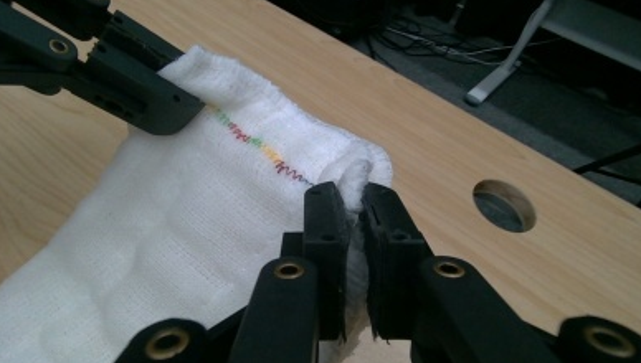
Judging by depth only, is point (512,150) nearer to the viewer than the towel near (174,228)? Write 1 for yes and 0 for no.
0

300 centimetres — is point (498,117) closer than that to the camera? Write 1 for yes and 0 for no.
1

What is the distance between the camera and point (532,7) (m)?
1.619 metres

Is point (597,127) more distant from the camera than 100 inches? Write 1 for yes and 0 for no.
0

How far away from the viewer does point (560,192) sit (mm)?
289 millimetres

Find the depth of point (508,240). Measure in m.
0.249 metres

